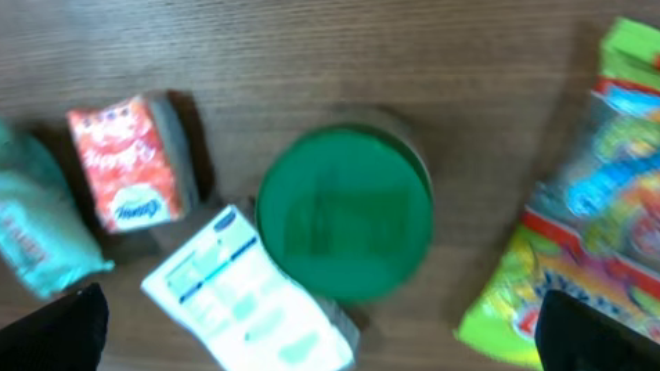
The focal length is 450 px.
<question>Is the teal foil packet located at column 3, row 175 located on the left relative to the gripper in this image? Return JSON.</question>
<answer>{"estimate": true}</answer>
